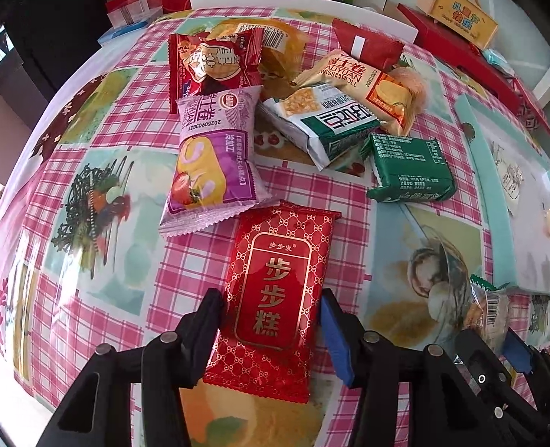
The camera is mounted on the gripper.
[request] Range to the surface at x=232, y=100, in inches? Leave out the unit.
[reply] 4.9
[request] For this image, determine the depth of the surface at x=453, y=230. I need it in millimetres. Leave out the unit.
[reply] 140
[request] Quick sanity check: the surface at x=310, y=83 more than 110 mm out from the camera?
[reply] yes
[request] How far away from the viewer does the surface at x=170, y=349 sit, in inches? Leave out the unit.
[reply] 2.6
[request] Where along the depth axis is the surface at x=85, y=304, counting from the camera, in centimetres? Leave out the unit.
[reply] 10.9
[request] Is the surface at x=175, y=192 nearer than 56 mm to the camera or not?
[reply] no
